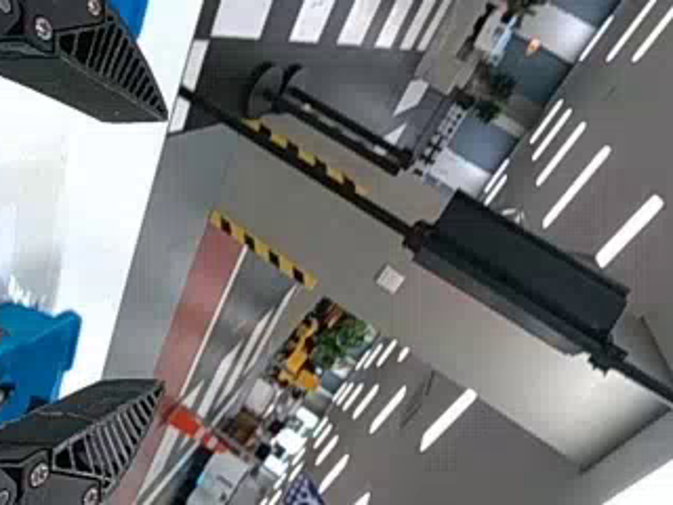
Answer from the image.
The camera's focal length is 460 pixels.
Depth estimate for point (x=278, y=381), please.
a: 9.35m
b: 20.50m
a
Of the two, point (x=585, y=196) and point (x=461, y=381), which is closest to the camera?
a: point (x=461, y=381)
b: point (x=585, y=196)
a
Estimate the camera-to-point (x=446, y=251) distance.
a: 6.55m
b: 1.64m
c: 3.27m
b
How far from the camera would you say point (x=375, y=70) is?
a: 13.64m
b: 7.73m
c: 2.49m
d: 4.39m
d
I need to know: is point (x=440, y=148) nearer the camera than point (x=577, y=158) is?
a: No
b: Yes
a
